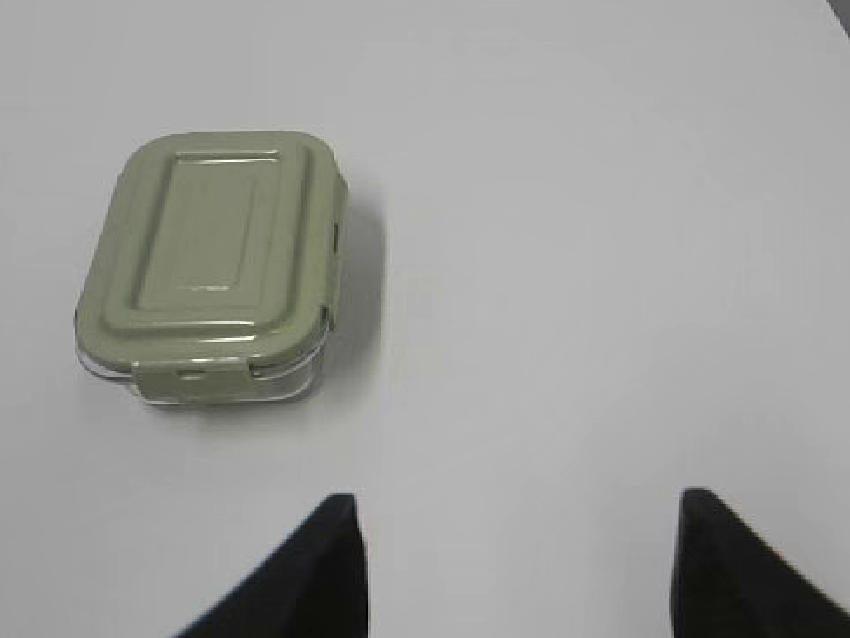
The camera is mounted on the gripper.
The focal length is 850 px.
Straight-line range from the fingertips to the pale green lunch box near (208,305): 10 inches.
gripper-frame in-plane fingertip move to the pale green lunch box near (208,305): 5 inches to the left, 2 inches down.
